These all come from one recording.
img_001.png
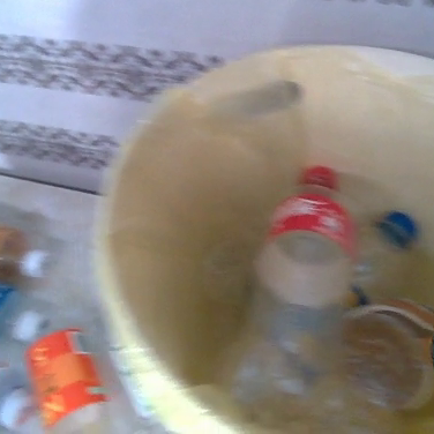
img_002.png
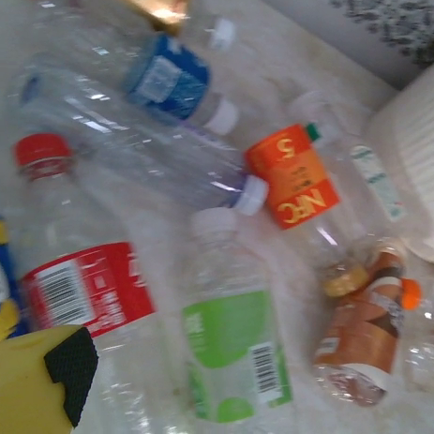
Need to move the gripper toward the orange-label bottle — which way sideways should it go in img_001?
left
